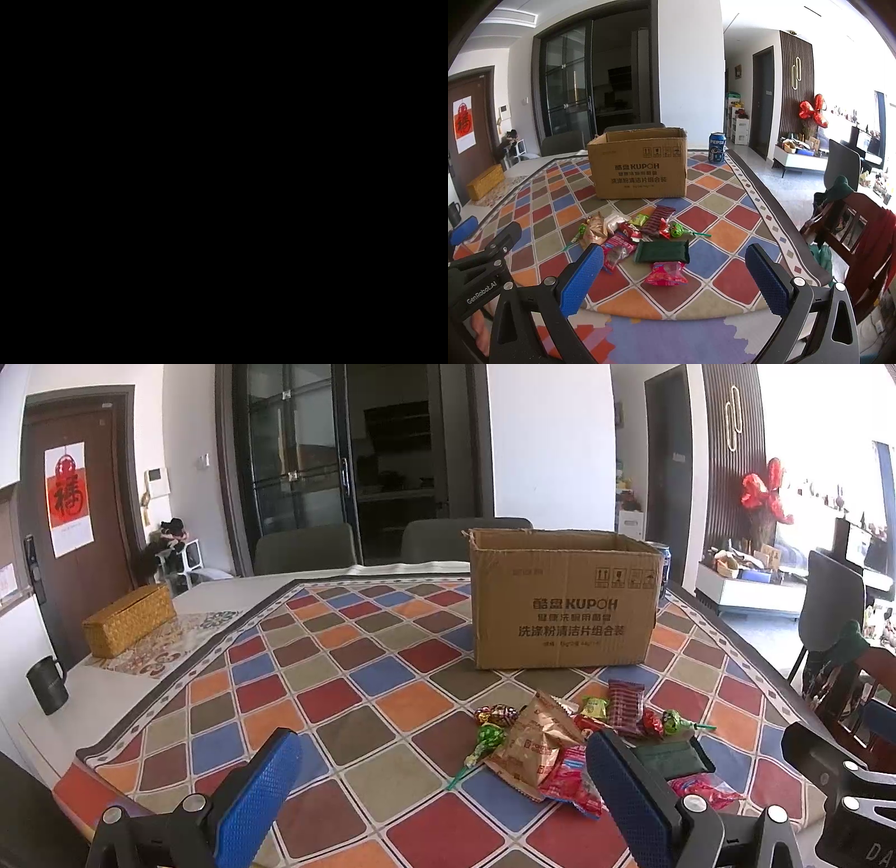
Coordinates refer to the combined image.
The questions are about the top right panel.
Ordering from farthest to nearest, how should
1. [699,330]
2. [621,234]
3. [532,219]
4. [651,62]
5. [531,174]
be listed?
[651,62]
[531,174]
[532,219]
[621,234]
[699,330]

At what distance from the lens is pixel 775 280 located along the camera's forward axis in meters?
0.07

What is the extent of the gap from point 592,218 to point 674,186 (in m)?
0.20

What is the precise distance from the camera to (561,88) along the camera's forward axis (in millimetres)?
1386

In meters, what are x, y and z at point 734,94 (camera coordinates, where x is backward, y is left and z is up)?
(-3.553, -1.468, 2.413)

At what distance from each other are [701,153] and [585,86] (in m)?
1.58

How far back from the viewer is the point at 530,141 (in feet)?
5.11

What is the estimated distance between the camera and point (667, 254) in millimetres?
267

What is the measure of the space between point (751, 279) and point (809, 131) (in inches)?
111.97

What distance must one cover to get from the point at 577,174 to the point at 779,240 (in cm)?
66.7

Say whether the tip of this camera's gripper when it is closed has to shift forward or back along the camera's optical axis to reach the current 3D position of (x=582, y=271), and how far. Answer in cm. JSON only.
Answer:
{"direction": "back", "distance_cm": 5.4}

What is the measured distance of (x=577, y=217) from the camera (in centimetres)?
36.5

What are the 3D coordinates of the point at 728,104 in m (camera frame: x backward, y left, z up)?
(-3.603, -1.278, 2.114)

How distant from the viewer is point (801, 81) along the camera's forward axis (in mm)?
1643

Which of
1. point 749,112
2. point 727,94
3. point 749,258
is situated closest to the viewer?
point 749,258

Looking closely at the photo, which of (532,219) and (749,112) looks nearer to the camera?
(532,219)

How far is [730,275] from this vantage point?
0.764 ft

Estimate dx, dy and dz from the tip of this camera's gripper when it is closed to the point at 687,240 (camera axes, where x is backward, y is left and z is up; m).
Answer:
(-0.166, -0.021, -0.047)

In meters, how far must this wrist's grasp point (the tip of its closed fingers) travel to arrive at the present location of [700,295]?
0.13

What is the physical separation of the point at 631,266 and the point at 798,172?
2.98 meters

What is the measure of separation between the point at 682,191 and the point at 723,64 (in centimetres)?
146.8

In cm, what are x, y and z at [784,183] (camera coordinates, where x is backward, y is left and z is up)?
(-200.3, -148.3, 12.6)

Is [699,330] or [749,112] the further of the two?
[749,112]

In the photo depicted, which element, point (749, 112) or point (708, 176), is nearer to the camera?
point (708, 176)

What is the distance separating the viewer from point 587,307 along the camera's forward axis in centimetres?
18.2

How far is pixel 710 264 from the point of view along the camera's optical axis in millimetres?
257

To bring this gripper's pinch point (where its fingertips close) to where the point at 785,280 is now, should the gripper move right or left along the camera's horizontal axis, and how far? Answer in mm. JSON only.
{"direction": "right", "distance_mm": 52}
